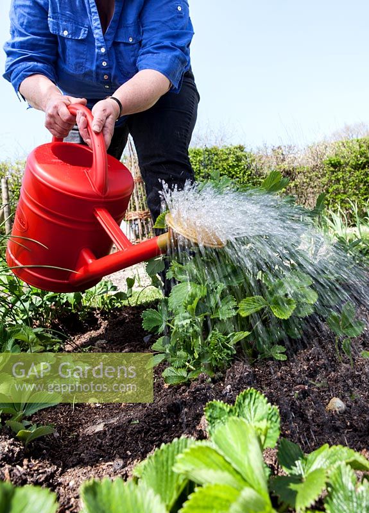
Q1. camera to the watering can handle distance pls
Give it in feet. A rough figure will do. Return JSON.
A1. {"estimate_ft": 5}

